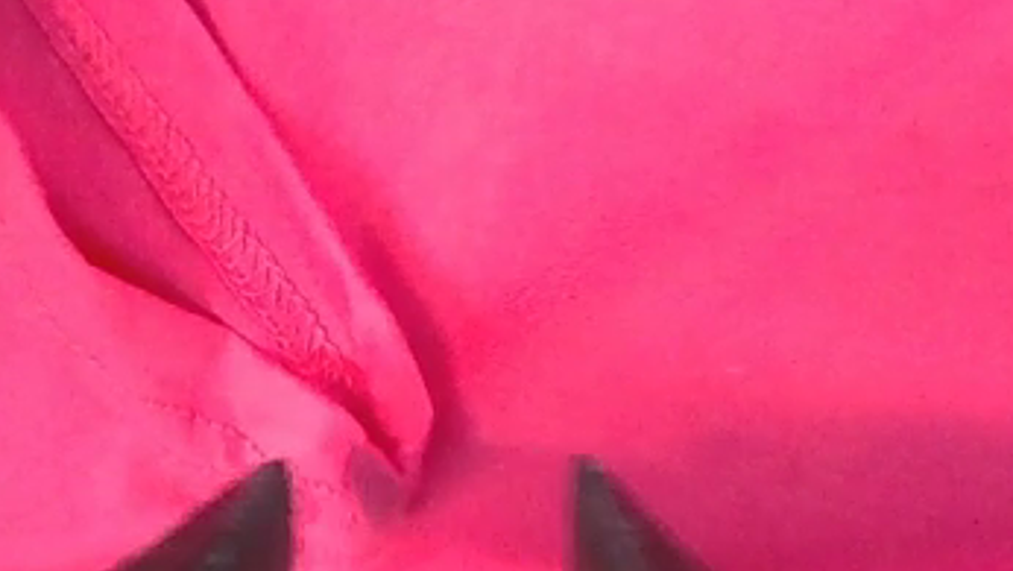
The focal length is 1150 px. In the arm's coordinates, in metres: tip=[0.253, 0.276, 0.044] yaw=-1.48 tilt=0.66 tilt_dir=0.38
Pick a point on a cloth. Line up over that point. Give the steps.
Cloth: pixel (806, 95)
Going straight down, the gripper lands at: (476, 431)
Error right in the image ~ 0.045 m
Error up in the image ~ 0.050 m
Image right, in the arm's axes = (cos(yaw), sin(yaw)) = (cos(-1.48), sin(-1.48)) = (0.091, -0.996)
Image up, in the arm's axes = (-sin(yaw), cos(yaw)) = (0.996, 0.091)
Move = error right * image right + error up * image up = 0.045 * (0.091, -0.996) + 0.050 * (0.996, 0.091) = (0.054, -0.040) m
Target = tip + move = (0.253, 0.276) + (0.054, -0.040) = (0.307, 0.236) m
Length of the move = sqrt(0.054**2 + (-0.040)**2) = 0.067 m
Lined up before the move (within 0.02 m)? 0.067 >= 0.02, so no
